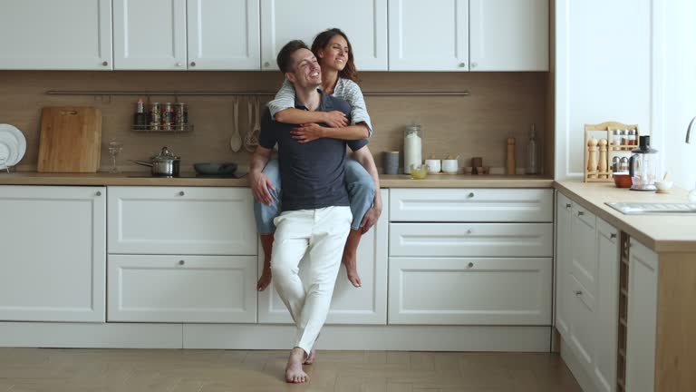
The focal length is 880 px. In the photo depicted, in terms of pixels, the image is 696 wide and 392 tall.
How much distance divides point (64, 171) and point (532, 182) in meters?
2.48

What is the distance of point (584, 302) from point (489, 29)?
1.56 m

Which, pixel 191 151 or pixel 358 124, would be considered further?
pixel 191 151

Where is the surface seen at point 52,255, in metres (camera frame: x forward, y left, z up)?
(4.26, 1.44, -0.29)

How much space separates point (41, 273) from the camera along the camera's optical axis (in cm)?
427

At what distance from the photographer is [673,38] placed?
417 cm

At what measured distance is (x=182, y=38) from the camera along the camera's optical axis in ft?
14.5

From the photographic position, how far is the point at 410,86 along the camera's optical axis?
4766mm

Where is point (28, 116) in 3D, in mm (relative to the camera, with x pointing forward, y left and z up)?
(4879, 1779, 442)

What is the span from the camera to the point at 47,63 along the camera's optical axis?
449cm

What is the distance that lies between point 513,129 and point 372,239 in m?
1.11

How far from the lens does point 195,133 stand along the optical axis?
15.9 ft

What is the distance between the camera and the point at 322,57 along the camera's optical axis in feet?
13.9

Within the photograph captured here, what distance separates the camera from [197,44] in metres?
4.43

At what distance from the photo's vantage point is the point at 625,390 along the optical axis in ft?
9.25

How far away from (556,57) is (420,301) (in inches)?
53.2

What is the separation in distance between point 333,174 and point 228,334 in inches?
38.2

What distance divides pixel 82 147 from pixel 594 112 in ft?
8.85

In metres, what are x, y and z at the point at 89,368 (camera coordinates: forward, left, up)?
(3.96, 1.17, -0.78)

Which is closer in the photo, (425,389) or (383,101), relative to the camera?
(425,389)
